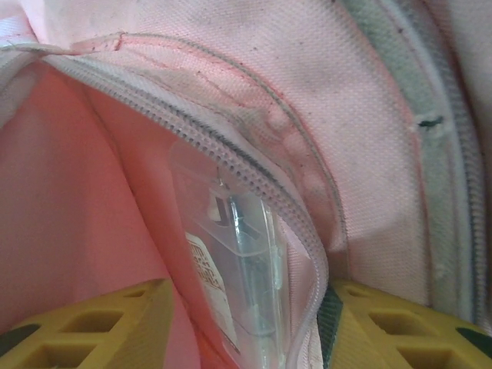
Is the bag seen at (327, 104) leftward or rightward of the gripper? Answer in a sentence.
To line up with the bag seen at (327, 104), the gripper must shift right.
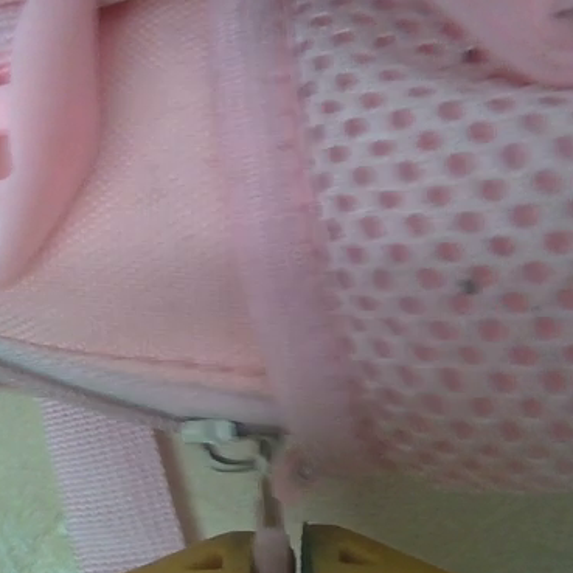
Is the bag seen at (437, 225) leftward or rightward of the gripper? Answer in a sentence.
To line up with the bag seen at (437, 225), the gripper must shift right.
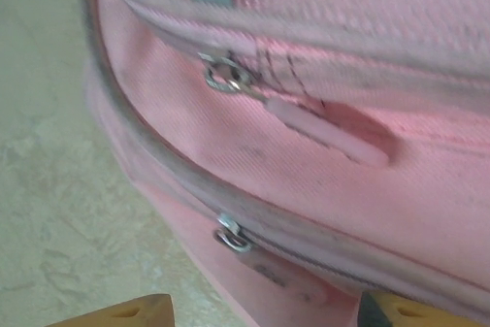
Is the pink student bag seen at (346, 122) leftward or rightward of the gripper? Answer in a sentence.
To line up with the pink student bag seen at (346, 122), the gripper must shift right.
